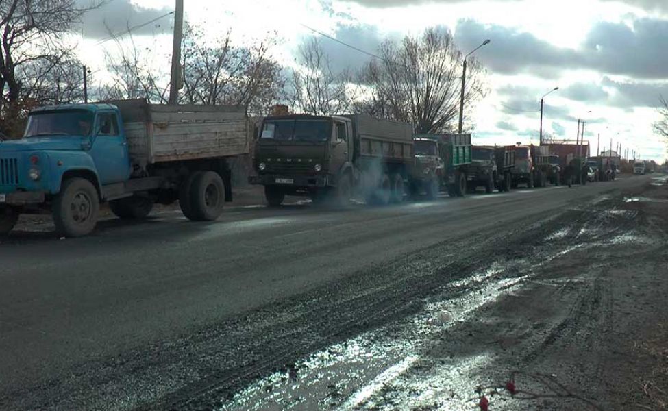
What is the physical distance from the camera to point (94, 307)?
6289 mm

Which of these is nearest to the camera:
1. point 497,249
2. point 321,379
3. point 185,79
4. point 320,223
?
point 321,379

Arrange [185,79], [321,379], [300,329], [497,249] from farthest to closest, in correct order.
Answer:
1. [185,79]
2. [497,249]
3. [300,329]
4. [321,379]

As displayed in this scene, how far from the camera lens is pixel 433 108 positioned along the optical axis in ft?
146

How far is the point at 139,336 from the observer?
540cm

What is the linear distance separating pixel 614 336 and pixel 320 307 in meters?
2.72

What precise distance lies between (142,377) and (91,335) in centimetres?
114

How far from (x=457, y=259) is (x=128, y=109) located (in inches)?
278

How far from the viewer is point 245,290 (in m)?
7.23

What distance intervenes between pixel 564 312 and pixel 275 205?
13.7 meters

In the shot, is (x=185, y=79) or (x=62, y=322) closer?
(x=62, y=322)

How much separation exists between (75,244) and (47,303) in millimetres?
4083

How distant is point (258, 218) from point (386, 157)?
27.7 ft

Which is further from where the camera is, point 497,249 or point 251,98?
point 251,98

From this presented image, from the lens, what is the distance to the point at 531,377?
4656mm

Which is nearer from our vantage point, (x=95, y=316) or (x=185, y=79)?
(x=95, y=316)

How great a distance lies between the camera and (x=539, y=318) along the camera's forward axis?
6.33m

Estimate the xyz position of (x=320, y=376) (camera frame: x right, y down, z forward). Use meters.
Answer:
(-0.10, 1.20, 4.59)

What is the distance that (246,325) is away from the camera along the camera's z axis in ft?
19.2

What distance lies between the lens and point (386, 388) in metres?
4.38

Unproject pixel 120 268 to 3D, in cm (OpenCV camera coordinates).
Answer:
(-270, 79, 826)

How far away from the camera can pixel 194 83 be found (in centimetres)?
2708

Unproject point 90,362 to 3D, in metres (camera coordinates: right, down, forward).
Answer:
(-1.77, 1.14, 4.75)
